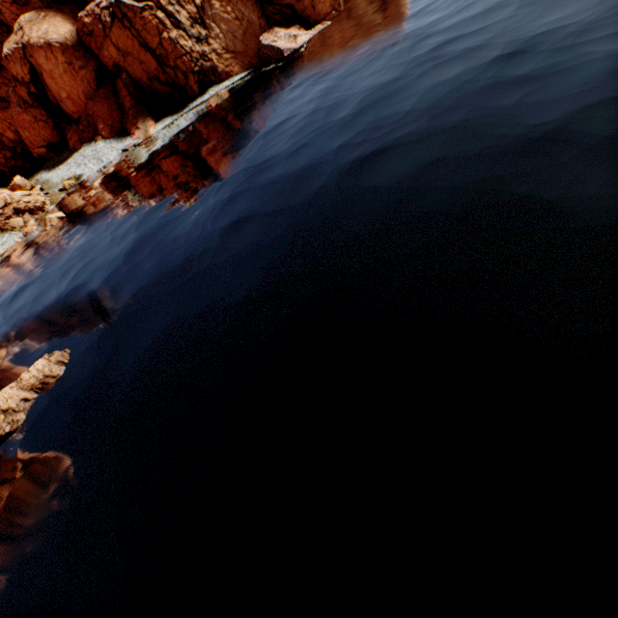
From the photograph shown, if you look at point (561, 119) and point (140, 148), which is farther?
point (140, 148)

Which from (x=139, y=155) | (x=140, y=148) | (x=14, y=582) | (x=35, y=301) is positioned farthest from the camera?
(x=140, y=148)

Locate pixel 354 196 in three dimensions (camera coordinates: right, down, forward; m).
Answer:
(2.18, -5.34, 14.68)

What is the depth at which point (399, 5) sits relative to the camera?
114ft

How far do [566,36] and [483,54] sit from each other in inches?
158

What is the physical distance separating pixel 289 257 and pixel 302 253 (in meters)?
0.65

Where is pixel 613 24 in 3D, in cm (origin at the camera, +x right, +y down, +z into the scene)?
(1490, -1391, 1511)

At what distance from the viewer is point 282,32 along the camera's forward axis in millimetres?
43781

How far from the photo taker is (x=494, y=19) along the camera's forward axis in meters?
21.3

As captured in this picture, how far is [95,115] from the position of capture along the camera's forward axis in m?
48.1

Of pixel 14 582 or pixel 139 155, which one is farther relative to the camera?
pixel 139 155

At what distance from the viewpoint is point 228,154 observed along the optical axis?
2586cm

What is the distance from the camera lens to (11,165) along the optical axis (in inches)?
2216

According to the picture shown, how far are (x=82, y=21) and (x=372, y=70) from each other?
46378 millimetres

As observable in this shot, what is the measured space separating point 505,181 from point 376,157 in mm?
6800

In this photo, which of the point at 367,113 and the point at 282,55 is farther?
the point at 282,55

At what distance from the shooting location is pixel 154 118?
46.7m

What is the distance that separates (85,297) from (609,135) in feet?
87.0

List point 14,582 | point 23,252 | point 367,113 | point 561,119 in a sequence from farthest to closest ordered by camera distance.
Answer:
point 23,252 > point 367,113 > point 561,119 > point 14,582

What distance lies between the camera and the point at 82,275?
71.7 ft

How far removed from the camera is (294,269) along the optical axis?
1296cm

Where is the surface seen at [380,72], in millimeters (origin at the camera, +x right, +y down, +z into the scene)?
(5507, -18075, 23656)

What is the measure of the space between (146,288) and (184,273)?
2581mm
